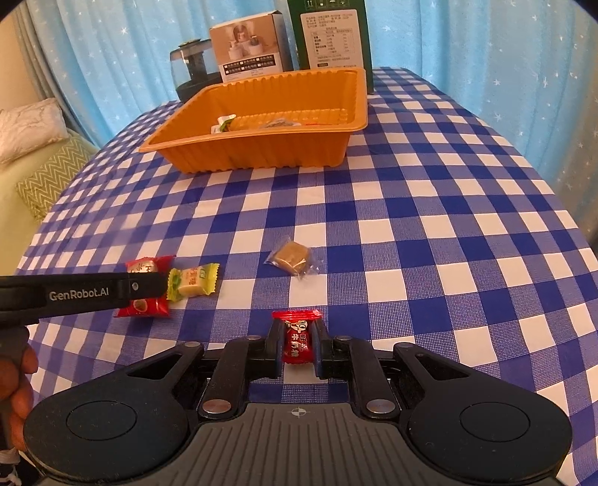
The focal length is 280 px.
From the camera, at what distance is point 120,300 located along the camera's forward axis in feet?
0.435

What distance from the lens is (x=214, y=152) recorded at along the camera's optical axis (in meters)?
0.298

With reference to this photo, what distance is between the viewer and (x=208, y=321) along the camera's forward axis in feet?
0.651

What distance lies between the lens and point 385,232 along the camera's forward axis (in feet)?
0.743

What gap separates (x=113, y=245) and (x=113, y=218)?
62 millimetres

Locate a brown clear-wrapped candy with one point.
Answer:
(293,256)

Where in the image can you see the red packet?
[144,305]

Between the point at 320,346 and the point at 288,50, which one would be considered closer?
the point at 320,346

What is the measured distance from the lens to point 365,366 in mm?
76

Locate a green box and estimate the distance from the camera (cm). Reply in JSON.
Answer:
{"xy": [329, 33], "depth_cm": 35.3}

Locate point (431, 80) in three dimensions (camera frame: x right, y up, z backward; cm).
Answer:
(38.9, 52.4, -63.0)

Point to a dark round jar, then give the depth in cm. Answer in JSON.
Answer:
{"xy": [190, 69], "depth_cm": 51.6}

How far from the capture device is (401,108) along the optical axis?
37.4 cm

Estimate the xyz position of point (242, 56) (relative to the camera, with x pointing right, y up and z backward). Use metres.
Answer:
(-0.115, 0.410, -0.451)

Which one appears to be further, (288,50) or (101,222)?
(288,50)

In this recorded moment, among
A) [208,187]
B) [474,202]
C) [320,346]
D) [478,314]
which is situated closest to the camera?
[320,346]

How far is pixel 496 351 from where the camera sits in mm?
144

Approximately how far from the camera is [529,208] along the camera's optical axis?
0.214 meters

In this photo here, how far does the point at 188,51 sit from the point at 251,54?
0.169 metres

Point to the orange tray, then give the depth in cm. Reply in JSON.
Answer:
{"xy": [261, 149], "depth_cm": 28.7}

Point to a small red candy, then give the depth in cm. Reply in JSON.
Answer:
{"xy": [296, 338], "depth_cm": 13.5}

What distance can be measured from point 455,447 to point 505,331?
6.22 inches

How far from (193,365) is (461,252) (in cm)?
20.8
